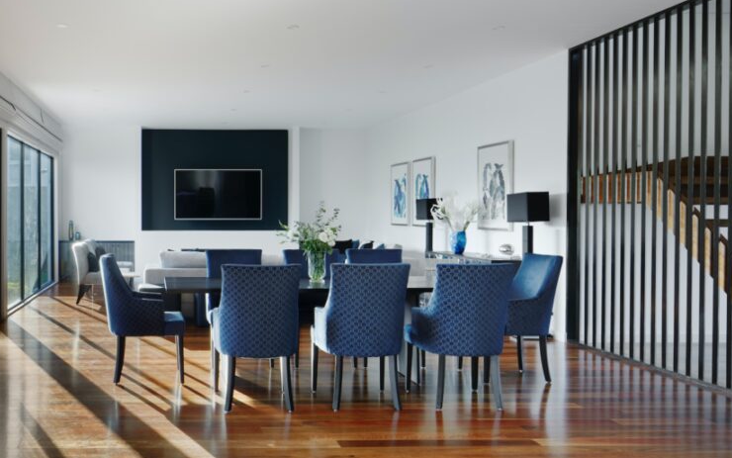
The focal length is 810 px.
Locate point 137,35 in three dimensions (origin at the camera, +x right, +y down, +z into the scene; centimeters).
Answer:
(-183, -156, 669)

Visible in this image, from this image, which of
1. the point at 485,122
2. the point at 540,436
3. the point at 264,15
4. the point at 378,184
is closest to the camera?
the point at 540,436

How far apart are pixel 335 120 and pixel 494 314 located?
28.0 ft

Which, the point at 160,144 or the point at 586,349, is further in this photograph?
the point at 160,144

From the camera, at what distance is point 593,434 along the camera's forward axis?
13.5 ft

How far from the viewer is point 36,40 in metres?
6.92

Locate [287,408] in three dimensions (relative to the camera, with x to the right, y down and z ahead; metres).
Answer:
(-0.45, 1.02, 4.69)

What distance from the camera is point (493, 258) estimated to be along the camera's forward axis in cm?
758

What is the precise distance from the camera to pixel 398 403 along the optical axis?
4.64 meters

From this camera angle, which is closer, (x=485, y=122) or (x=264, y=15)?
(x=264, y=15)

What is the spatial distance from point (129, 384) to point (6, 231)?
14.2ft

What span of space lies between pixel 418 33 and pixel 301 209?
7.68 m

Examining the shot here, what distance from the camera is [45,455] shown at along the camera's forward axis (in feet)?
12.5

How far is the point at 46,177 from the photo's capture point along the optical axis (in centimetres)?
1248

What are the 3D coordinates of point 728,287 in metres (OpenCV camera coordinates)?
(2.28, 0.37, 4.99)

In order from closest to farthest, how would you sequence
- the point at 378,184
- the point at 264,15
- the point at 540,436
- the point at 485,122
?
the point at 540,436, the point at 264,15, the point at 485,122, the point at 378,184

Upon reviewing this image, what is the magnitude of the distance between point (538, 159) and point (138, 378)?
418 cm

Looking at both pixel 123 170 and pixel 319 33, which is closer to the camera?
pixel 319 33

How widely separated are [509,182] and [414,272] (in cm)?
135

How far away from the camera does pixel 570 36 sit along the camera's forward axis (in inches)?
259

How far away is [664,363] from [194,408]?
322 cm

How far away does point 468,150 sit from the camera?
9.63 metres

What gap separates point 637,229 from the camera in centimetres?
693
